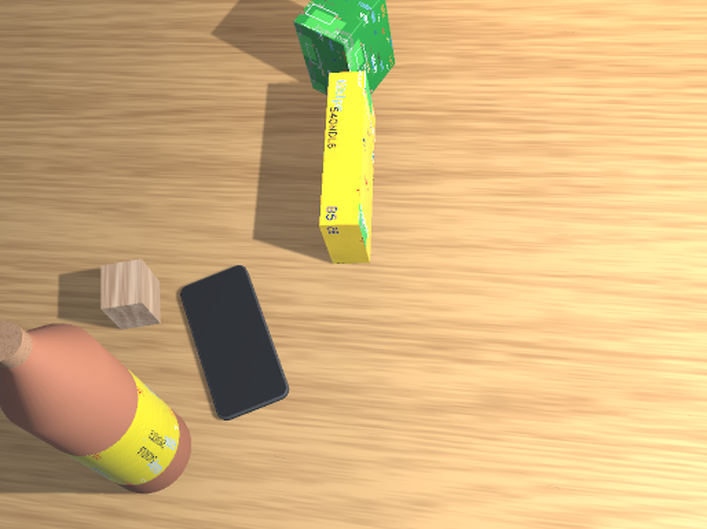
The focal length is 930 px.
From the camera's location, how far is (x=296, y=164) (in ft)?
3.387

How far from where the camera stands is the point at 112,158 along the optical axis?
1071 millimetres

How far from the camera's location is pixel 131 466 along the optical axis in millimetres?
811

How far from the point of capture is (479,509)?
849mm

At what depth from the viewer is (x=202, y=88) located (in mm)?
1095

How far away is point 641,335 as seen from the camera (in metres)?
0.898

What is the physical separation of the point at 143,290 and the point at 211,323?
3.06 inches

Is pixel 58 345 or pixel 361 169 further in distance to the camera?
pixel 361 169

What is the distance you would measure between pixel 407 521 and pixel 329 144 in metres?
0.371

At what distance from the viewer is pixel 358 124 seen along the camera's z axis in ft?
3.070

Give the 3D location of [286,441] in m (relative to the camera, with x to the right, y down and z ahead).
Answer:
(-0.065, 0.172, 0.899)

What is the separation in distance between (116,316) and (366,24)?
399 millimetres

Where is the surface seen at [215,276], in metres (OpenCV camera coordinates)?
(-0.147, 0.013, 0.977)

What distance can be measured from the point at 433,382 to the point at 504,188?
224 millimetres

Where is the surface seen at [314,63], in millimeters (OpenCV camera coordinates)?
(-43, -221, 1018)

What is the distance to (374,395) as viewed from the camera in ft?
2.977

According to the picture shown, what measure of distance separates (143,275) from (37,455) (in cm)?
21.2

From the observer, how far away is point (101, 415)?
71.2cm

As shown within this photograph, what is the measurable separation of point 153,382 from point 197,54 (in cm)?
41.7
